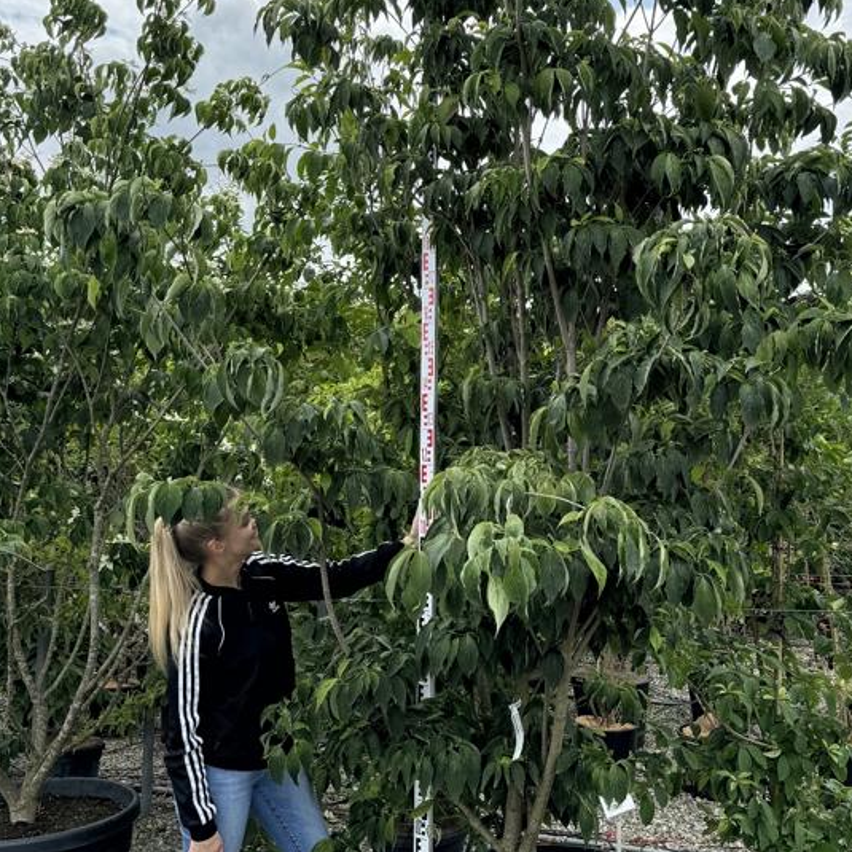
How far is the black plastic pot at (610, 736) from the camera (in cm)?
637.9
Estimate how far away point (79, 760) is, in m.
6.008
